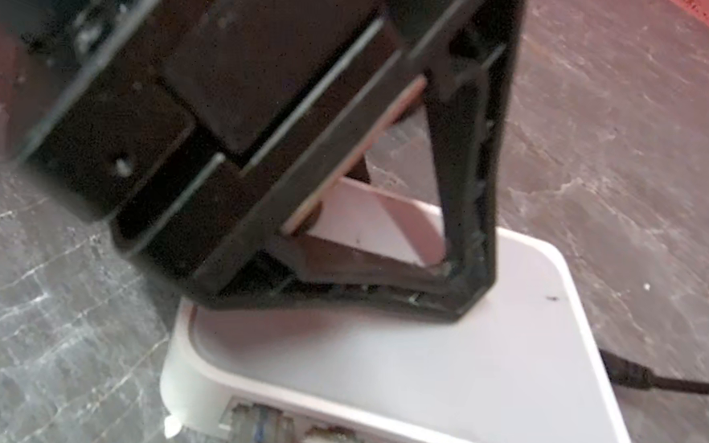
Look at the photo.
Which of the two, the spot at pixel (174, 335) or the spot at pixel (488, 393), is further from the camera?
the spot at pixel (488, 393)
Is it the case that the spot at pixel (670, 380) lies farther from the camera than the spot at pixel (292, 154)?
yes
Of the spot at pixel (562, 202) and the spot at pixel (470, 194), which one is farther from the camera?
the spot at pixel (562, 202)
Depth reading at the spot at pixel (232, 248)? No need to be exact.
7 centimeters
If you measured straight from the spot at pixel (470, 194) to the spot at pixel (292, 154) with a ruler, what would you get? No need to be exact.
5 centimeters
